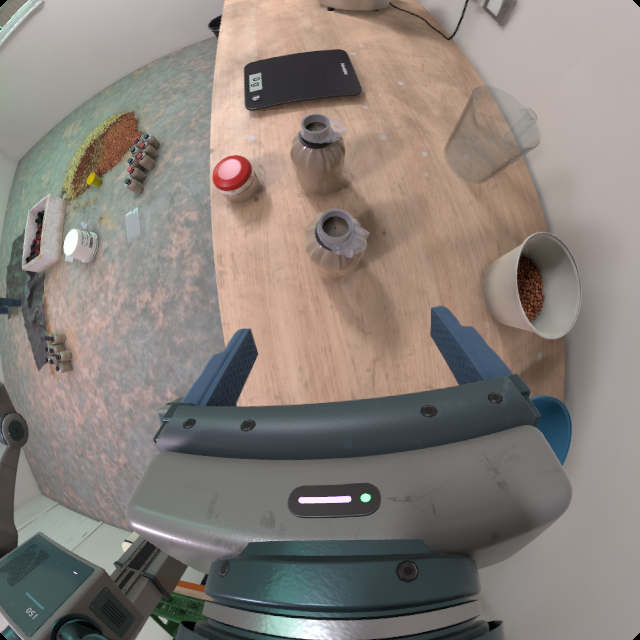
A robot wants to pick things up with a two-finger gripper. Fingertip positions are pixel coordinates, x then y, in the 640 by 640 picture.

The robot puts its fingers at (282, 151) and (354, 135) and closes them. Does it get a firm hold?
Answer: Yes

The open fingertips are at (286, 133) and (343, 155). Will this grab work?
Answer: Yes

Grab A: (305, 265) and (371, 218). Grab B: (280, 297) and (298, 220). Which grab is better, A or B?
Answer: A

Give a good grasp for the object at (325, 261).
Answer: [[326, 275], [341, 201]]

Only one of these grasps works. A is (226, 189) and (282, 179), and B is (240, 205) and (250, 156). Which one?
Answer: B

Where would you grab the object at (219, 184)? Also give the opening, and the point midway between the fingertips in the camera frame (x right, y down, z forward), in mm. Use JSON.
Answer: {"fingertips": [[214, 195], [259, 165]], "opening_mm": 83, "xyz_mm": [-127, -213, 360]}

